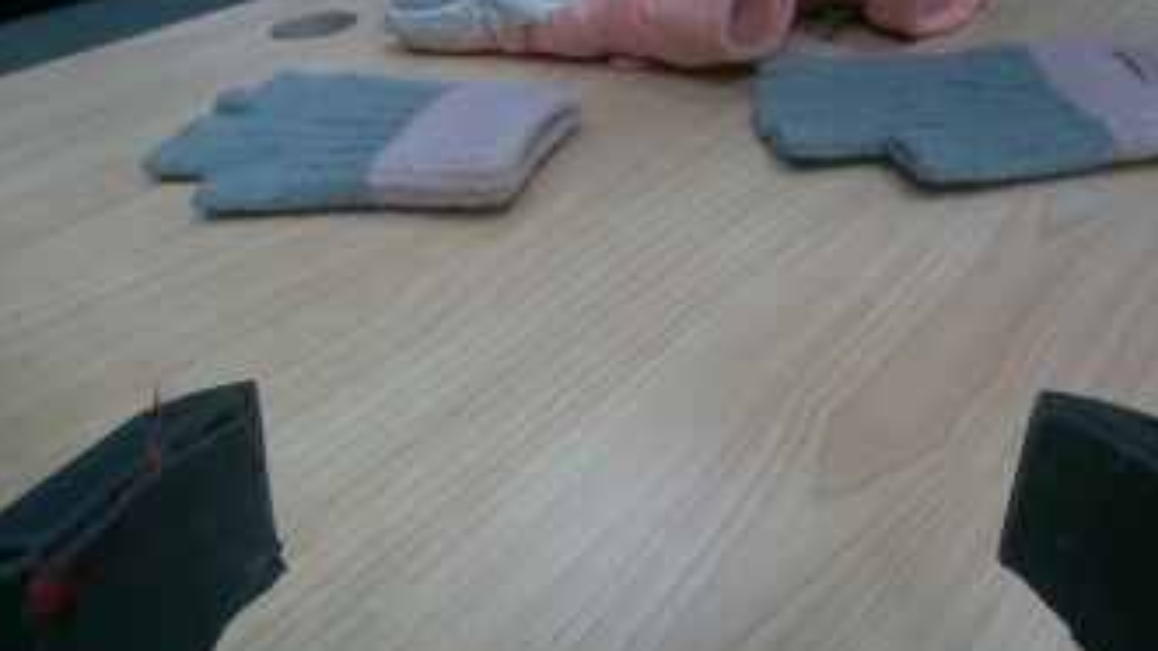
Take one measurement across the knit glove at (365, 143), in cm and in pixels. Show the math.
True span ≈ 15.7 cm
Edges: (162, 143), (558, 143)
Apparent span = 558 - 162 = 396 px
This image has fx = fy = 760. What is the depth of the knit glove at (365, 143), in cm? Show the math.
Distance from the camera = focal length * true span / apparent span = 760 * 15.7 / 396 = 30.1 cm
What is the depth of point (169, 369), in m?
0.20
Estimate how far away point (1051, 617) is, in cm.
13.3
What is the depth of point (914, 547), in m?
0.15
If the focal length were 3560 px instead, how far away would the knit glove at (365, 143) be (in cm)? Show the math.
Distance from the camera = focal length * true span / apparent span = 3560 * 15.7 / 396 = 141.1 cm
